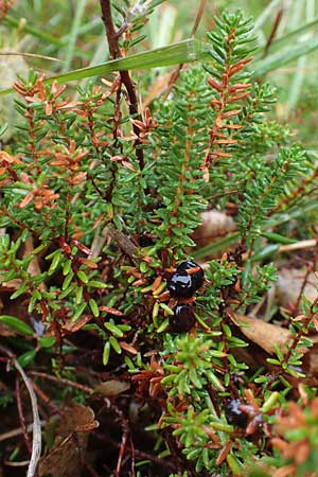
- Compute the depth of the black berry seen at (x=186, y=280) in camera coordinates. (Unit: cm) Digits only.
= 16.1
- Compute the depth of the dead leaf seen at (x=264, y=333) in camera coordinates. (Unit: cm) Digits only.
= 19.1
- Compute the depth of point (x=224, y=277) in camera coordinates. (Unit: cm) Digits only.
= 16.6
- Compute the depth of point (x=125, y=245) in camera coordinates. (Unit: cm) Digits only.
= 17.1
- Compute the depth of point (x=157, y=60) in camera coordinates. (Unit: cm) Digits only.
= 16.8
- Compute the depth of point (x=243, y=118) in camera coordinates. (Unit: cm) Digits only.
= 17.5
